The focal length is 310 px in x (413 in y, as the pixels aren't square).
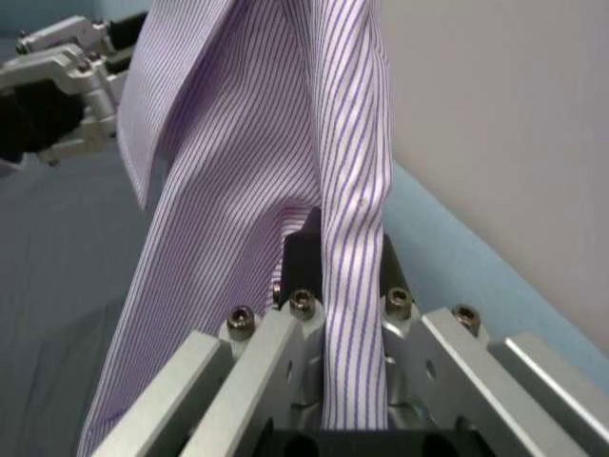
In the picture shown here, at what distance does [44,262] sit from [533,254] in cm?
85.0

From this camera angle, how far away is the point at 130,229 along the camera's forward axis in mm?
669

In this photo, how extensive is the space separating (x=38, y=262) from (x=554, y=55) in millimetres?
880

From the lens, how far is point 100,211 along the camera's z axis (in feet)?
2.261

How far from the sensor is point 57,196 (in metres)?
0.700

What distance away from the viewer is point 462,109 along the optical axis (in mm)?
459

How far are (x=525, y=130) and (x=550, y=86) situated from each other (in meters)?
0.046

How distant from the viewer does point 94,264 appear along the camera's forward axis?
610 millimetres

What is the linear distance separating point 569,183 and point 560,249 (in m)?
0.068

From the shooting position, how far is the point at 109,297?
57.1cm

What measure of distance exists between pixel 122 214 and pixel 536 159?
2.536 ft

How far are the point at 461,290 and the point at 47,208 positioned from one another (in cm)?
83.5

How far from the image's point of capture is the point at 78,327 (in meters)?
0.530

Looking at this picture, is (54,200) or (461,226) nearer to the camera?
(461,226)

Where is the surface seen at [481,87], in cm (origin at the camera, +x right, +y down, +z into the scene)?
(25.5, -15.3, 43.6)

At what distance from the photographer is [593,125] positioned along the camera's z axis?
0.364 metres

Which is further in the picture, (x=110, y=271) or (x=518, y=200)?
(x=110, y=271)

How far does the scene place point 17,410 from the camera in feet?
1.463

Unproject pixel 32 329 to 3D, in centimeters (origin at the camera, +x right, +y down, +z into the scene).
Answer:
(-45.6, 12.6, 51.7)

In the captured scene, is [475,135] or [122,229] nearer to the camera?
[475,135]

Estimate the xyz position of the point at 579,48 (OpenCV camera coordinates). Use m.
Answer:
(0.325, -0.160, 0.359)
